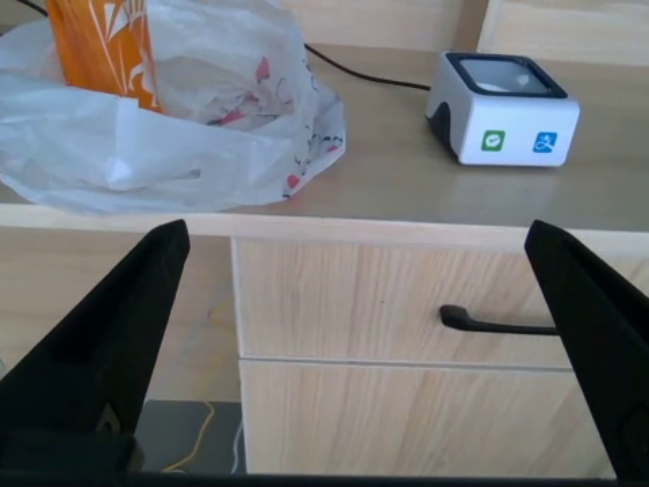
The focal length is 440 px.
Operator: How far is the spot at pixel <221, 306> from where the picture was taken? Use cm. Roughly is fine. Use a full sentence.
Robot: Relative to the camera, the spot at pixel <221, 306> sits at a depth of 96cm.
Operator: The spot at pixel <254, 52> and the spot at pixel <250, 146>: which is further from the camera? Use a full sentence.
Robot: Of the spot at pixel <254, 52> and the spot at pixel <250, 146>, the more remote from the camera is the spot at pixel <254, 52>.
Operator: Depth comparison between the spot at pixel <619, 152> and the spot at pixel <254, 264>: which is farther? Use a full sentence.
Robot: Between the spot at pixel <619, 152> and the spot at pixel <254, 264>, the object deeper in the scene is the spot at pixel <619, 152>.
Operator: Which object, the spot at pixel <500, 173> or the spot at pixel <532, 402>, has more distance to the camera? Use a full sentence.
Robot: Between the spot at pixel <500, 173> and the spot at pixel <532, 402>, the one lying at greater depth is the spot at pixel <532, 402>.
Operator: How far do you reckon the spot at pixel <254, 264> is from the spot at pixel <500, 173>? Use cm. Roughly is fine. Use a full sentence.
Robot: From the spot at pixel <254, 264> to the spot at pixel <500, 173> it is 21cm.
